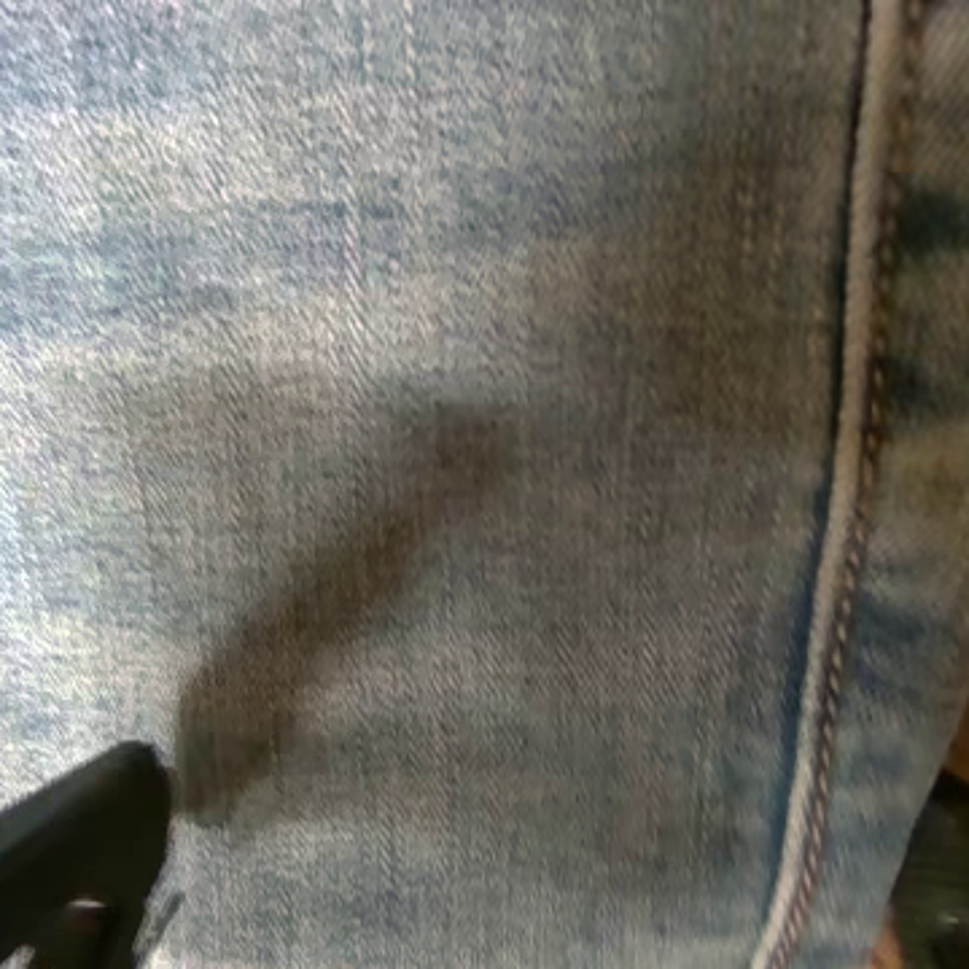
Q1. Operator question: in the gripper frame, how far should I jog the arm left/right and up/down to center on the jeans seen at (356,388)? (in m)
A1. 0.016 metres to the left / 0.044 metres up

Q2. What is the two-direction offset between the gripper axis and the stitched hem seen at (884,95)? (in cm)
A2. 2.9 centimetres to the right / 7.0 centimetres up

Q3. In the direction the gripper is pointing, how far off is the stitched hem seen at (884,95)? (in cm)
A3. 0.5 centimetres

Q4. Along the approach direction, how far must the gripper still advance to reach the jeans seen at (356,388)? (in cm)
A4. 0.8 centimetres

